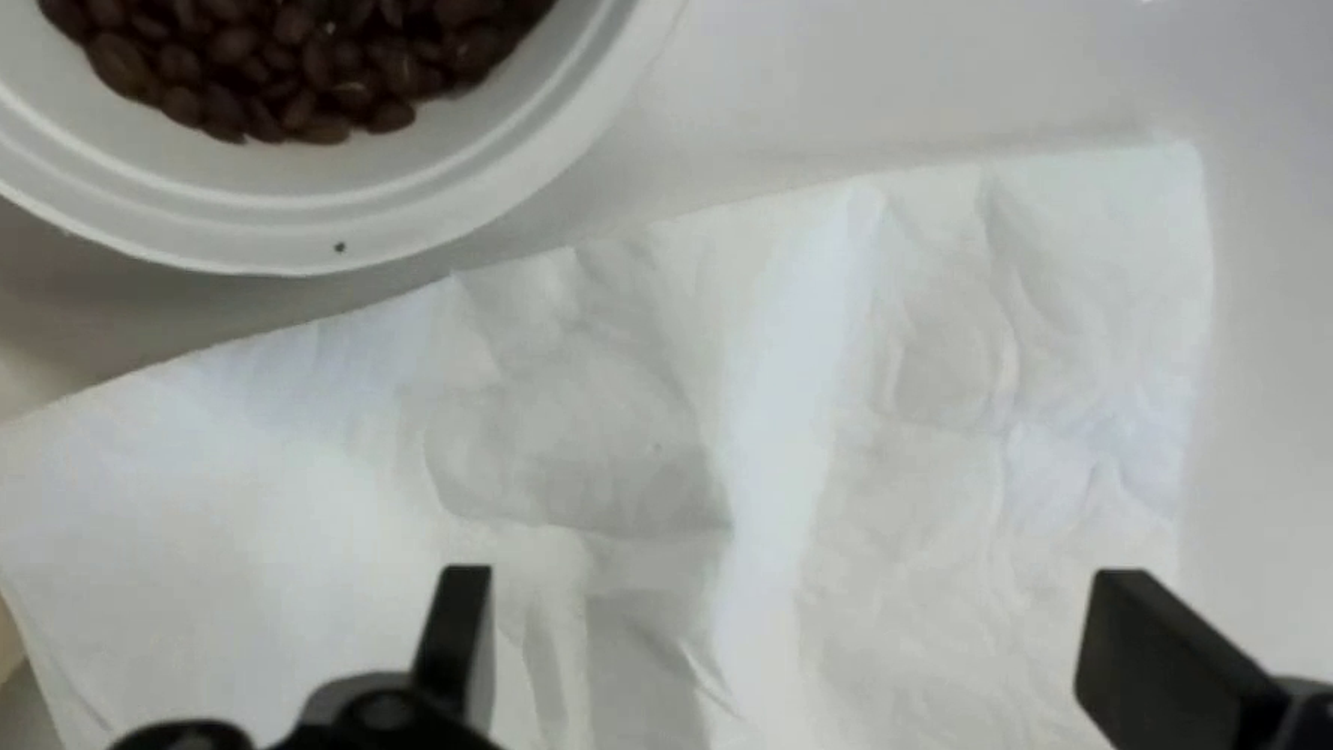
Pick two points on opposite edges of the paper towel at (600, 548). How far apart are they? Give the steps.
Real size ≈ 26.6 cm
Endpoints: (19, 619), (1183, 478)
Size in pixels = sqrt((1183 - 19)^2 + (619 - 478)^2) = 1173 px
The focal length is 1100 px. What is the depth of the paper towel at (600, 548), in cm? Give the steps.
Distance from the camera = focal length * real size / size in pixels = 1100 * 26.6 / 1173 = 24.9 cm
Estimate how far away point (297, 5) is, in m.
0.220
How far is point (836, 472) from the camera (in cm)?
26.4
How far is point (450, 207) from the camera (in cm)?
19.4
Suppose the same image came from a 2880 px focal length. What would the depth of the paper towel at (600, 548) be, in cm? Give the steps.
Distance from the camera = focal length * real size / size in pixels = 2880 * 26.6 / 1173 = 65.3 cm
